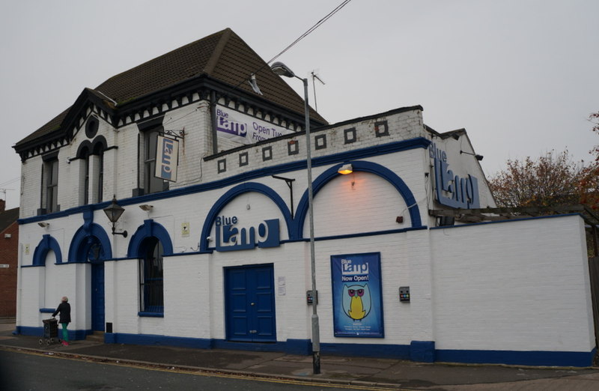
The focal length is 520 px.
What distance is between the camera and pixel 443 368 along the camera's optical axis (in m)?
11.3

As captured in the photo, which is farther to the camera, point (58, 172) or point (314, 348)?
point (58, 172)

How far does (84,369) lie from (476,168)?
14.0 m

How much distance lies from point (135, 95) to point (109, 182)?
11.5ft

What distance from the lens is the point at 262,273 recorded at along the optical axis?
51.1ft

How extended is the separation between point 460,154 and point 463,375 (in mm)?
7932

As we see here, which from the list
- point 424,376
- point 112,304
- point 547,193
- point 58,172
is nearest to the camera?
point 424,376

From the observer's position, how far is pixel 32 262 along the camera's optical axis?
77.1 feet

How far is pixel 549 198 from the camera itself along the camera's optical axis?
110 feet

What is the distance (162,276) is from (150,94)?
6.45 metres

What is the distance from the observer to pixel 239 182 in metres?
16.2

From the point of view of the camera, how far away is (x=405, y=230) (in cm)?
1275

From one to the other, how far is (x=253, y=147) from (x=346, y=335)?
6.29 m

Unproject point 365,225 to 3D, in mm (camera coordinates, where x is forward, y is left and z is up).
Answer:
(13484, -1698, -766)

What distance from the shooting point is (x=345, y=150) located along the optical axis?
13.9m

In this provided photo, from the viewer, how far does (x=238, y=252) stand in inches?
631

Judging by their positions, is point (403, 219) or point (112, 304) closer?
point (403, 219)

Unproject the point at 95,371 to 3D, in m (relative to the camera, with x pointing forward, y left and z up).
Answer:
(13.06, 5.12, -4.43)

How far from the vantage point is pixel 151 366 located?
1370cm

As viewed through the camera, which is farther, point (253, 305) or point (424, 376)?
point (253, 305)

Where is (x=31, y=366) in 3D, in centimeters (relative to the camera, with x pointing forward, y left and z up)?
(1405, 725, -462)

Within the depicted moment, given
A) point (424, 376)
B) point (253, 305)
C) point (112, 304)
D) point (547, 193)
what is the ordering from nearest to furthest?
point (424, 376)
point (253, 305)
point (112, 304)
point (547, 193)

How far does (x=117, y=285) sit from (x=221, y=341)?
17.9ft
